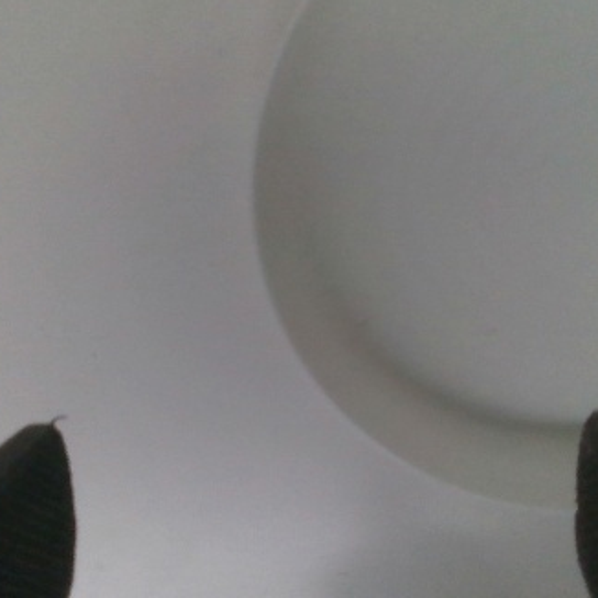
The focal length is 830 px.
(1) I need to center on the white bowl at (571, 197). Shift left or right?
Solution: right
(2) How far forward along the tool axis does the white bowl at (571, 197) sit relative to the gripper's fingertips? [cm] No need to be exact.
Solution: approximately 11 cm
